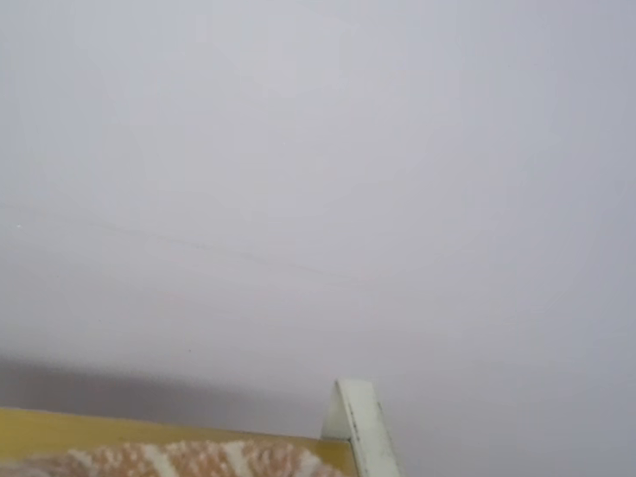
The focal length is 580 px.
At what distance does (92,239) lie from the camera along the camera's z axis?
14.25 inches

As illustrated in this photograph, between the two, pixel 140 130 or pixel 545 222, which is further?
pixel 545 222

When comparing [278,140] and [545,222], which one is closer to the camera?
[278,140]

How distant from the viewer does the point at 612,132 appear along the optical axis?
1.281 feet

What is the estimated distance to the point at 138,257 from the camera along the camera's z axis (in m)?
0.371

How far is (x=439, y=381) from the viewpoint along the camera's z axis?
454 millimetres

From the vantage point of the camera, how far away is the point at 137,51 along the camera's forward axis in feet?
1.100

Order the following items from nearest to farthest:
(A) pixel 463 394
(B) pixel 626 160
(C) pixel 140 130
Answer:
(C) pixel 140 130
(B) pixel 626 160
(A) pixel 463 394

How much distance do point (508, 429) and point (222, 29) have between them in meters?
0.356

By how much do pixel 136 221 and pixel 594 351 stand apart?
343 mm

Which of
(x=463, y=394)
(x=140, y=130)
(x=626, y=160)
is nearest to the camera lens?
(x=140, y=130)

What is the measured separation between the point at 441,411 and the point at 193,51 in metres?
0.310

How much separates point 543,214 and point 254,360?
214 mm

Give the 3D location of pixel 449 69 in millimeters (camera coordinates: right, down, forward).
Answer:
(72, -86, 364)

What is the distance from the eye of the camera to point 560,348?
45.0cm

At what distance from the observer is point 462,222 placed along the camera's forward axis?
40.3 centimetres

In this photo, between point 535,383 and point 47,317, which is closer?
point 47,317

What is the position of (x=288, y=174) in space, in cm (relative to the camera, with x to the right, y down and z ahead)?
(-2.1, -3.5, 37.4)

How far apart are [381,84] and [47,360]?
280mm

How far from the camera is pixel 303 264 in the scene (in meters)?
0.399

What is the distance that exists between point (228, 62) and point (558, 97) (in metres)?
0.194

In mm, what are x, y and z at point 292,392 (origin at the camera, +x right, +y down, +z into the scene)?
(-21, 113, 441)

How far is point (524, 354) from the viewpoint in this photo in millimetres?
449
